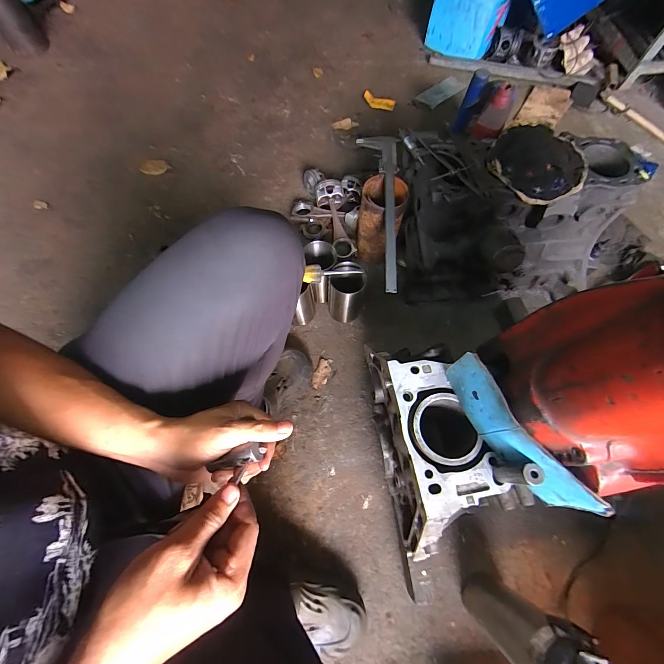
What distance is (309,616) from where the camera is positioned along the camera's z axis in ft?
1.63

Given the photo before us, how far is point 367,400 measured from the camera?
2.280 feet

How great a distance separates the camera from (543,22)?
1.01 m

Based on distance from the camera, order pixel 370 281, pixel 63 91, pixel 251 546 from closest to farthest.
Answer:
pixel 251 546 < pixel 370 281 < pixel 63 91

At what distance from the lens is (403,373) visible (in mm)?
436

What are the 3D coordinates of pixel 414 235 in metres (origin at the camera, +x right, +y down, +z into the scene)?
(0.176, -0.205, 0.680)

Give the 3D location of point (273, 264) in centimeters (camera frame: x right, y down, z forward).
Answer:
(-5.9, -6.7, 31.9)

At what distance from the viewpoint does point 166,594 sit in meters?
0.21

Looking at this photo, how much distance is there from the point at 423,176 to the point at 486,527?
682 millimetres

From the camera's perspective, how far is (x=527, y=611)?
432 millimetres

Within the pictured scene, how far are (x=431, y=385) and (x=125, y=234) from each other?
885 millimetres

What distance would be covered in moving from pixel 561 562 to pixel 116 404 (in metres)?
0.76

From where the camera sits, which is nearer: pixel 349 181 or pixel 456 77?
pixel 349 181

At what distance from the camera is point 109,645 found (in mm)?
191

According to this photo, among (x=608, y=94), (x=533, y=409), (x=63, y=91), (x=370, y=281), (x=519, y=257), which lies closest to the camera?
(x=533, y=409)

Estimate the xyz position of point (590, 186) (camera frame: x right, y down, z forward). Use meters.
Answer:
(0.463, -0.261, 0.572)

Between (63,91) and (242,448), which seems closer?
(242,448)

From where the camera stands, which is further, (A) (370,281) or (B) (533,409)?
(A) (370,281)

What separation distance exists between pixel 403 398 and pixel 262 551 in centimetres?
41.5

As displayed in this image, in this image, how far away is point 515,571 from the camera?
1.889 ft

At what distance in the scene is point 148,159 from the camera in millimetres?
941

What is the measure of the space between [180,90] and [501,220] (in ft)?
3.93

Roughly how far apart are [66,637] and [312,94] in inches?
52.19
